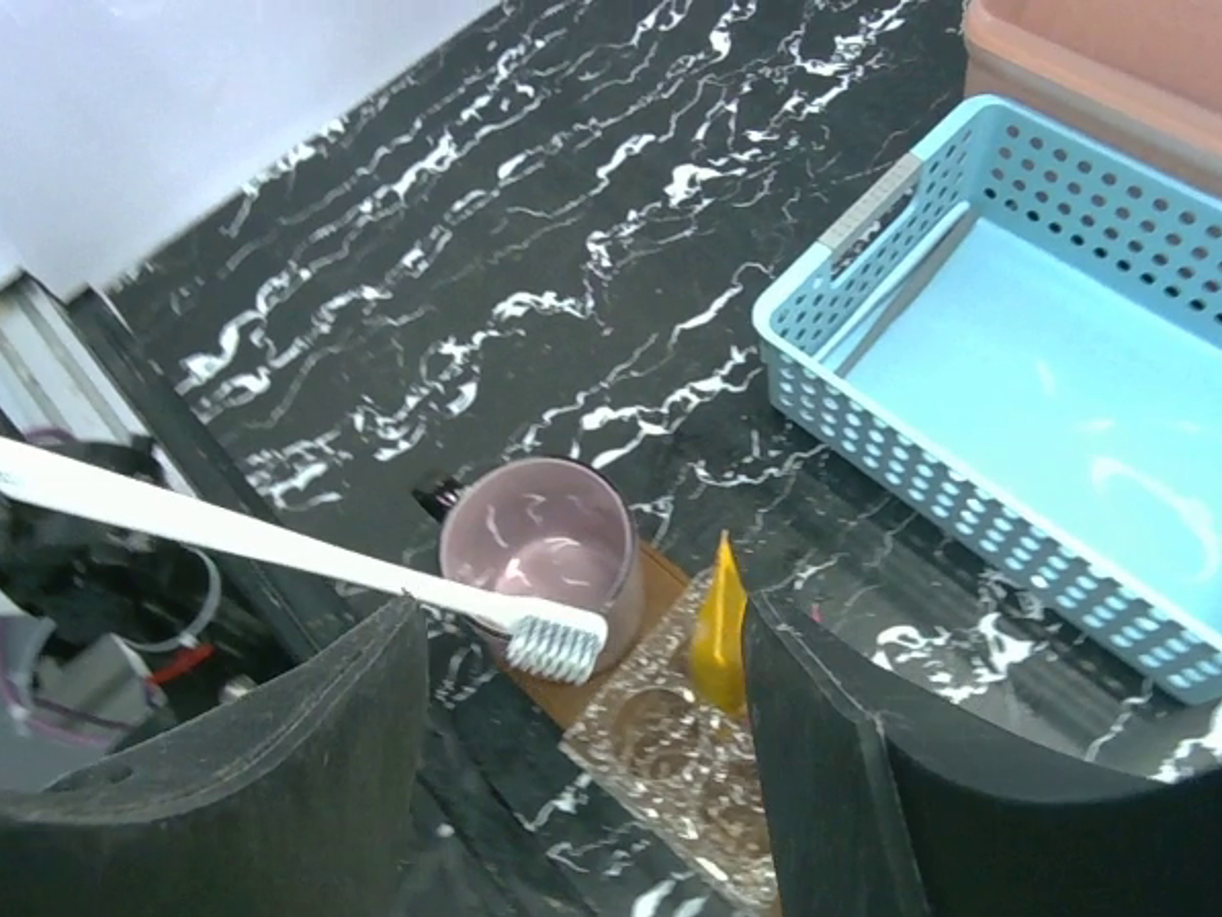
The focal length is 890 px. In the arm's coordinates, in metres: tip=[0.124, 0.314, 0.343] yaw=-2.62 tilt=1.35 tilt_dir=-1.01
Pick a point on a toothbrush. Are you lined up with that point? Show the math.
Toothbrush: at (557, 635)
Spot straight below the gripper: (680, 804)
Error right in the image ~ -0.017 m
Error up in the image ~ 0.017 m
Image right, in the arm's axes = (cos(yaw), sin(yaw)) = (cos(-2.62), sin(-2.62)) = (-0.867, -0.498)
Image up, in the arm's axes = (-sin(yaw), cos(yaw)) = (0.498, -0.867)
Move = error right * image right + error up * image up = -0.017 * (-0.867, -0.498) + 0.017 * (0.498, -0.867) = (0.023, -0.006) m
Goal = tip + move = (0.124, 0.314) + (0.023, -0.006) = (0.147, 0.308) m
Length of the move = sqrt(0.023**2 + (-0.006)**2) = 0.024 m
Lined up (within 0.02 m)? 0.024 >= 0.02, so no
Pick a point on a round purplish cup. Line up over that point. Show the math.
Round purplish cup: at (541, 541)
Spot straight below the gripper: (680, 804)
Error right in the image ~ -0.071 m
Error up in the image ~ 0.143 m
Image right, in the arm's axes = (cos(yaw), sin(yaw)) = (cos(-2.62), sin(-2.62)) = (-0.867, -0.498)
Image up, in the arm's axes = (-sin(yaw), cos(yaw)) = (0.498, -0.867)
Move = error right * image right + error up * image up = -0.071 * (-0.867, -0.498) + 0.143 * (0.498, -0.867) = (0.133, -0.089) m
Goal = tip + move = (0.124, 0.314) + (0.133, -0.089) = (0.257, 0.225) m
Length of the move = sqrt(0.133**2 + (-0.089)**2) = 0.160 m
Lined up before moving (within 0.02 m)? 0.160 >= 0.02, so no
